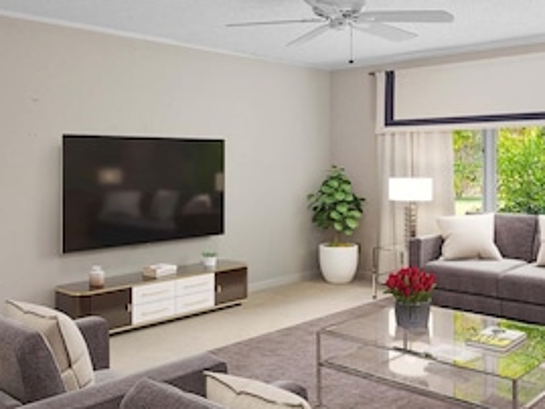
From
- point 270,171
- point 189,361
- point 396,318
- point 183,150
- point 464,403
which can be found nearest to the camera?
point 189,361

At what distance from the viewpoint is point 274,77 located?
6.71m

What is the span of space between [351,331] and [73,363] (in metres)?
2.06

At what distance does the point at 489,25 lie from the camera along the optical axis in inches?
200

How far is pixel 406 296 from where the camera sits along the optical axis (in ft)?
11.8

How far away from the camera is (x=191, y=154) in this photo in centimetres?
577

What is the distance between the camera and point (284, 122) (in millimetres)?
6874

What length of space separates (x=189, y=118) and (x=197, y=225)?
1038mm

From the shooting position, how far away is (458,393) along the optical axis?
3.01 meters

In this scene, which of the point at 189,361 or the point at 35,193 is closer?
the point at 189,361

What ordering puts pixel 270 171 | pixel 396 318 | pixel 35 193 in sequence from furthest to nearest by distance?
pixel 270 171, pixel 35 193, pixel 396 318

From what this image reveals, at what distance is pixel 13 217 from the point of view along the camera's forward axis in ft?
15.3

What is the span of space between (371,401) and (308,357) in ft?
2.73

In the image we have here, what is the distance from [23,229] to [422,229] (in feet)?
13.5

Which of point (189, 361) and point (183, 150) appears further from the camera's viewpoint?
point (183, 150)

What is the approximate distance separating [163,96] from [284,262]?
2.41 meters

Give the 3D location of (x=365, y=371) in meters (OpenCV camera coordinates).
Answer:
(0.48, 0.86, 3.26)

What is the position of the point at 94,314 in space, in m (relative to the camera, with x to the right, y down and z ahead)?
(-1.38, 0.84, 4.80)

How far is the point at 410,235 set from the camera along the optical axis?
660cm

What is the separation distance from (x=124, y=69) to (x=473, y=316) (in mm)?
3465

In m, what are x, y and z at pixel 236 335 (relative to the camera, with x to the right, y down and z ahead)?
(-0.29, 1.03, 5.00)

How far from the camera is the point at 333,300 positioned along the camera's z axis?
20.2 ft
